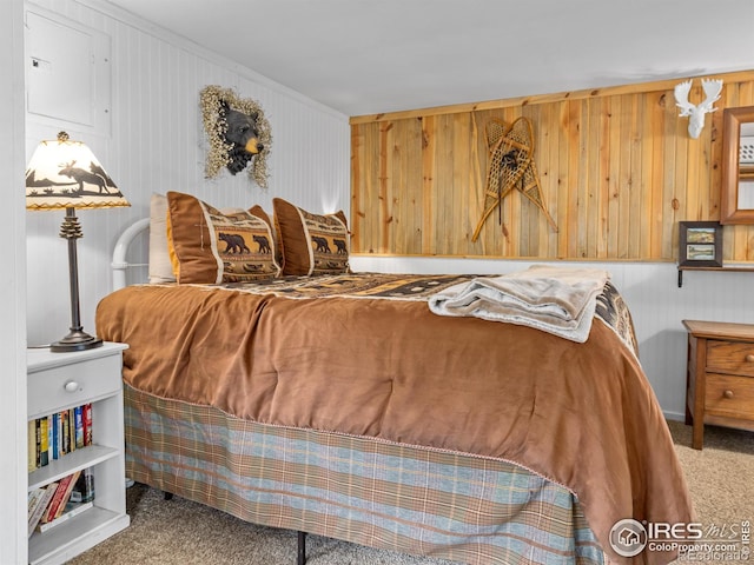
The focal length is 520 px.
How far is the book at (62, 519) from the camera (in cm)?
185.4
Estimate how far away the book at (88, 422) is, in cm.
190.8
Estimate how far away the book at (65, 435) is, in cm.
183.0
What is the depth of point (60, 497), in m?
1.805
